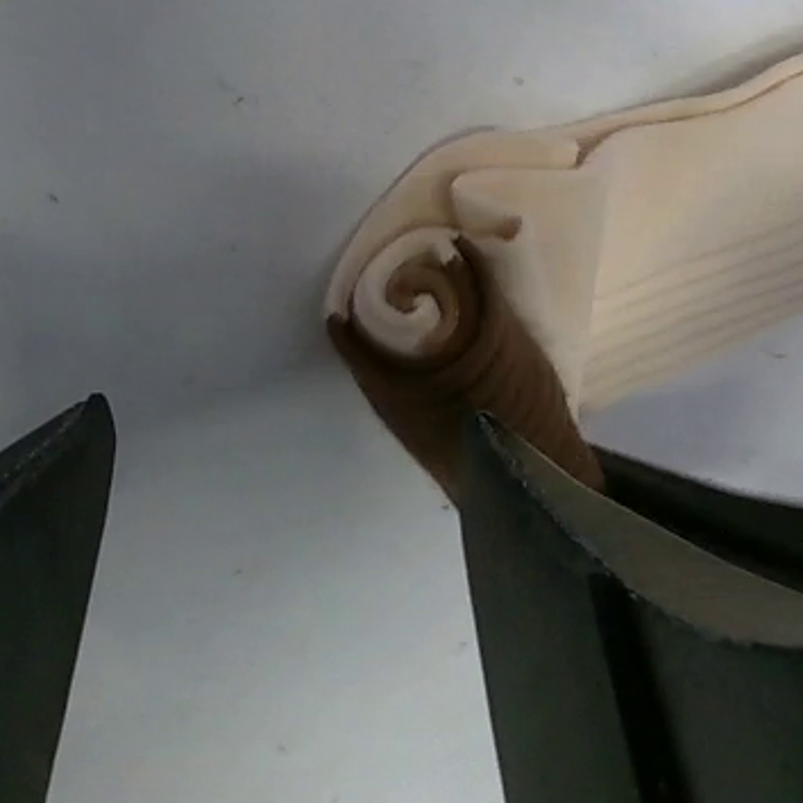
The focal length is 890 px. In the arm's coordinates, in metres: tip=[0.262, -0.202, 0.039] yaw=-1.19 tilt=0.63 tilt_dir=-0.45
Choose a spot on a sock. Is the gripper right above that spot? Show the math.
Sock: pixel (643, 237)
Spot straight below the gripper: (212, 345)
Gap right in the picture ≈ 0.101 m
Gap up in the picture ≈ 0.009 m
Picture right, in the arm's axes = (cos(yaw), sin(yaw)) = (cos(-1.19), sin(-1.19)) = (0.372, -0.928)
Picture up, in the arm's axes = (-sin(yaw), cos(yaw)) = (0.928, 0.372)
Move = gap right × picture right + gap up × picture up = 0.101 × (0.372, -0.928) + 0.009 × (0.928, 0.372) = (0.046, -0.090) m
Target = tip + move = (0.262, -0.202) + (0.046, -0.090) = (0.308, -0.292) m
Distance to move = √(0.046² + (-0.090)²) = 0.101 m
Lined up (within 0.02 m)? 0.101 ≥ 0.02, so no
